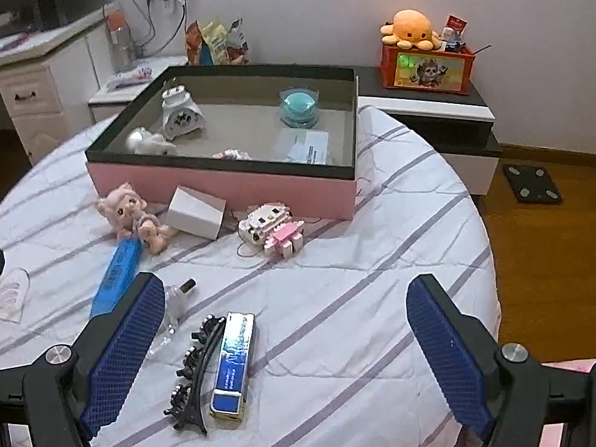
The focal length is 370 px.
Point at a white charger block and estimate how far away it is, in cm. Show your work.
Location: (195, 219)
Edge pixels: (169, 204), (222, 222)
Size in pixels = sqrt((222 - 169)^2 + (222 - 204)^2) = 56 px
Real size: about 5.1 cm
Depth = focal length * real size / size in pixels = 370 * 5.1 / 56 = 33.7 cm
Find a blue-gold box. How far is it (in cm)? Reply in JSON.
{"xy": [233, 365], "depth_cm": 22.4}
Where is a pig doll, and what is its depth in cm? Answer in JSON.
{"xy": [130, 216], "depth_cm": 31.4}
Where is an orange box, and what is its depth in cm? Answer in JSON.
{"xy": [425, 70], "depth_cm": 120.6}
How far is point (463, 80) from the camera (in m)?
1.200
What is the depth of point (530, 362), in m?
0.065
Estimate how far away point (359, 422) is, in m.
0.196
